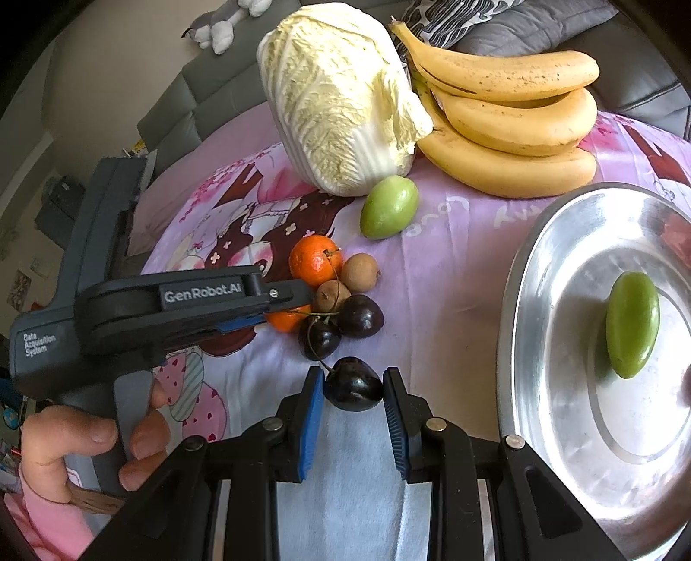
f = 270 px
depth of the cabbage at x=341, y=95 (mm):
124
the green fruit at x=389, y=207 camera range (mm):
176
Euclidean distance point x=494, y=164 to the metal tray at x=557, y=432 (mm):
179
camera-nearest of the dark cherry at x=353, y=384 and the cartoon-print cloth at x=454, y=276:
dark cherry
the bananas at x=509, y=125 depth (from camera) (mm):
127
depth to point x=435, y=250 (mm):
172
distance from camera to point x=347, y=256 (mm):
205
